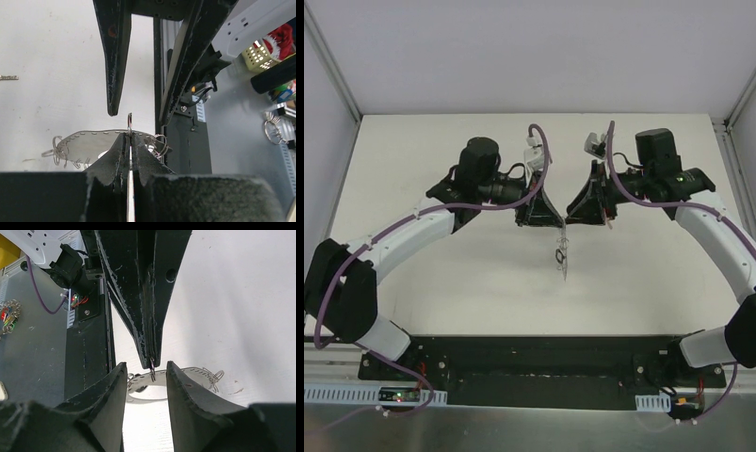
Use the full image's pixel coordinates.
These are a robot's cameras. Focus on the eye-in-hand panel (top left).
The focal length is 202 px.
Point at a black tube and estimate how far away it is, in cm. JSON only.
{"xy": [288, 69], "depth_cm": 62.2}
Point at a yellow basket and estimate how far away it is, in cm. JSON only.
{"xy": [260, 53], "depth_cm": 70.3}
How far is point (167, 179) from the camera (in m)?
0.033
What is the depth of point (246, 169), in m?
0.534
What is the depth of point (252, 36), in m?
0.378
